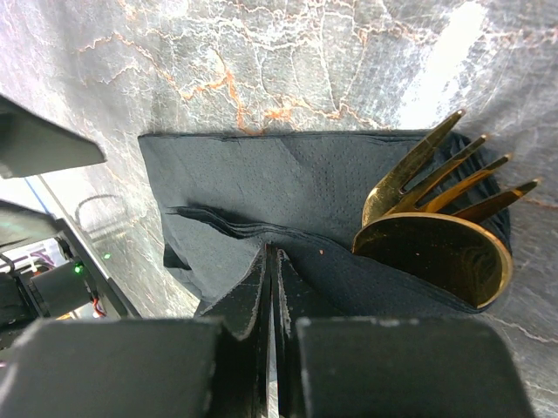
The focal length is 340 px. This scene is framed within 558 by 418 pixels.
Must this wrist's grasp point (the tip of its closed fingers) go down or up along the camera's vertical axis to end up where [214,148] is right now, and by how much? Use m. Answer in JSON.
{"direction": "up", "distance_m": 0.048}

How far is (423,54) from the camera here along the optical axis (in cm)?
8.3

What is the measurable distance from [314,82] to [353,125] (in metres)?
0.019

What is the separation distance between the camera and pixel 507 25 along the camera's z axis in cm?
7.0

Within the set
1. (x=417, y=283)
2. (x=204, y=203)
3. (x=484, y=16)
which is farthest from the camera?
(x=204, y=203)

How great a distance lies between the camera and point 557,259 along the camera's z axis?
7.9 centimetres

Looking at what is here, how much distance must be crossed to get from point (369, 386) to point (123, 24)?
0.205 m

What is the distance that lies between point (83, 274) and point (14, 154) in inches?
10.84

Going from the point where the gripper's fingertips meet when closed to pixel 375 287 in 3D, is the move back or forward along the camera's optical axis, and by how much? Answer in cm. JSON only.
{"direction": "back", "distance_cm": 3.8}

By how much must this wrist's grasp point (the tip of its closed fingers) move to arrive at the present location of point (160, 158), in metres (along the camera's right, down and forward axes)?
(-0.065, -0.050, 0.046)

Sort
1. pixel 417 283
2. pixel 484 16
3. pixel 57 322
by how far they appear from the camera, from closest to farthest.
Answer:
pixel 57 322 < pixel 484 16 < pixel 417 283

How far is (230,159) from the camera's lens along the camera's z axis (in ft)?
0.485

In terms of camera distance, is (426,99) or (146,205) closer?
(426,99)

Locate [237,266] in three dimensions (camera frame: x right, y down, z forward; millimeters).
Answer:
(-20, 28, 168)

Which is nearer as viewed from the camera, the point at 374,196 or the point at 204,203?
the point at 374,196

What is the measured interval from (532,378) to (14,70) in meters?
0.500

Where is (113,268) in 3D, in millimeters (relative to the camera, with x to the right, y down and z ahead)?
(-186, 67, 386)

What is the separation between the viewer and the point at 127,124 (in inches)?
8.55

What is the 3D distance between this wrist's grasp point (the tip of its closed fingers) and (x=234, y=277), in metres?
0.037

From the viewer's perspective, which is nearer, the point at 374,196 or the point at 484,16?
the point at 484,16

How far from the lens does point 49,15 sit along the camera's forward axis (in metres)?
0.244

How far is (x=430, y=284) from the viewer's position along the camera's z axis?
9.6 centimetres

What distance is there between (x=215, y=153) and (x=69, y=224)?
427 mm

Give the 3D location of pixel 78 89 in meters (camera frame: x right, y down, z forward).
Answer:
(-0.151, -0.092, 0.258)

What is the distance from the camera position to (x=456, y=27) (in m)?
0.076

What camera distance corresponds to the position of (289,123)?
0.397 ft
